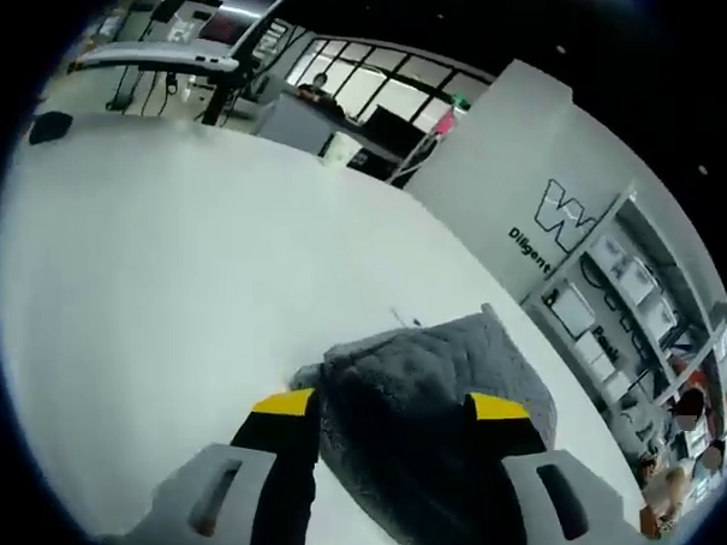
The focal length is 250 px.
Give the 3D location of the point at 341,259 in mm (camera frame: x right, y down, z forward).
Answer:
(-26, -15, 302)

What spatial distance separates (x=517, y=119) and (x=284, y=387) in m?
2.843

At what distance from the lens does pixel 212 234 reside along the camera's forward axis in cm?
20.1

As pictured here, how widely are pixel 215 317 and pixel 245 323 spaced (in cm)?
2.2

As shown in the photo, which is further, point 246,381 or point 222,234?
point 222,234

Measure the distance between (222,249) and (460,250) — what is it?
0.709 metres

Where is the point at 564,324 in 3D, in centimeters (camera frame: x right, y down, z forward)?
(158.5, 40.8, 153.4)

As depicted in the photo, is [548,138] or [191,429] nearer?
[191,429]

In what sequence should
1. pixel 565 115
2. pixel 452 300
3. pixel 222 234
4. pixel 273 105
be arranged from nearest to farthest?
pixel 222 234
pixel 452 300
pixel 565 115
pixel 273 105

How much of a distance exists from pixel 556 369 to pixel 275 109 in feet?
10.189

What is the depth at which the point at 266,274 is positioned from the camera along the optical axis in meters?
0.209

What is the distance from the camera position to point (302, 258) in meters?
0.256

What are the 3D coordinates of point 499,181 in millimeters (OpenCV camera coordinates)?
(1313, -908, 2137)

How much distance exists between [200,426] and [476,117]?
9.535ft

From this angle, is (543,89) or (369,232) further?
(543,89)

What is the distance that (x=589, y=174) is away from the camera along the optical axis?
1563 millimetres

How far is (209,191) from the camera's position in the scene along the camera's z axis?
0.242m

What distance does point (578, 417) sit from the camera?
378 mm

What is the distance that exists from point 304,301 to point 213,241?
99mm

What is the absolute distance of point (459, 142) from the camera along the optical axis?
2.267 meters

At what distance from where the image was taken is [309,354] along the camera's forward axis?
0.174 m

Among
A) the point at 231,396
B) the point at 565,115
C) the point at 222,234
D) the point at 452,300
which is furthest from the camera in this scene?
the point at 565,115

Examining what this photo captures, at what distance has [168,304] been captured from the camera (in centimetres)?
13.0
